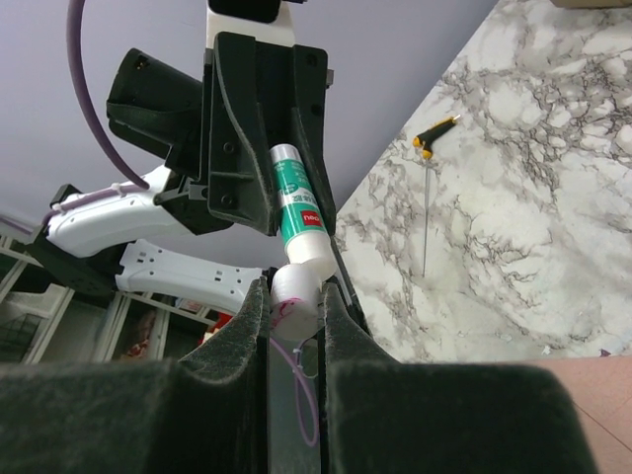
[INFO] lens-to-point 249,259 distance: 89 cm
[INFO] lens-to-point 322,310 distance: 11 cm
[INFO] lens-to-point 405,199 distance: 62 cm
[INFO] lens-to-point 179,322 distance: 303 cm
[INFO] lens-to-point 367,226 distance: 68 cm
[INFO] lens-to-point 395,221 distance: 62 cm
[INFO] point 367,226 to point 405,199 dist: 9 cm
